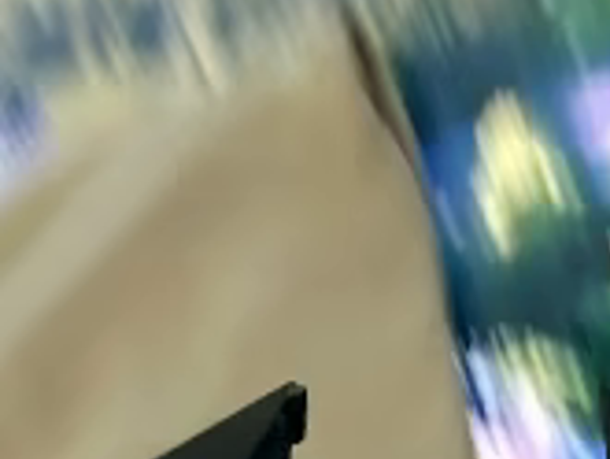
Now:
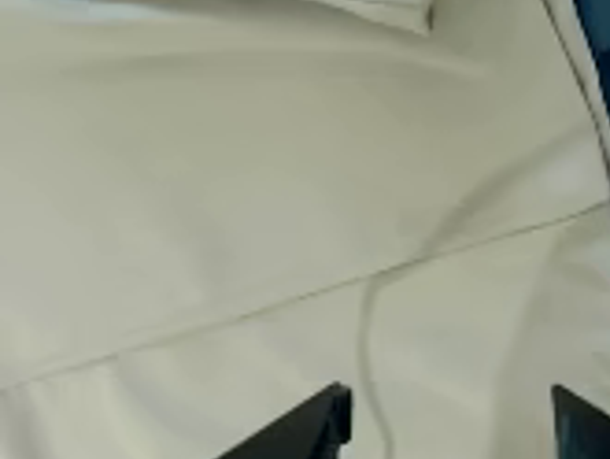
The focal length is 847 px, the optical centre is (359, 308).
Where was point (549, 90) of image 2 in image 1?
out of view
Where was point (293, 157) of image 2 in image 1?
out of view
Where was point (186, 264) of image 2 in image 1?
out of view
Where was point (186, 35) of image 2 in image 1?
out of view
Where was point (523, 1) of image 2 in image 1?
out of view
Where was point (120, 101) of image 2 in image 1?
out of view
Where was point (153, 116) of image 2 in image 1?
out of view
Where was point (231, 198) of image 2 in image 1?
out of view
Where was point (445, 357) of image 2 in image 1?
out of view
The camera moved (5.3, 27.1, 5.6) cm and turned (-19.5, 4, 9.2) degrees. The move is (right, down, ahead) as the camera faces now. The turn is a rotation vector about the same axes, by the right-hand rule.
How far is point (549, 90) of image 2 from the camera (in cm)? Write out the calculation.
Match in image 1: out of view, so can't triangulate
Depth: about 27.1 cm
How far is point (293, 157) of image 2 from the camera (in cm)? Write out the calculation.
Match in image 1: out of view, so can't triangulate
Depth: about 30.8 cm
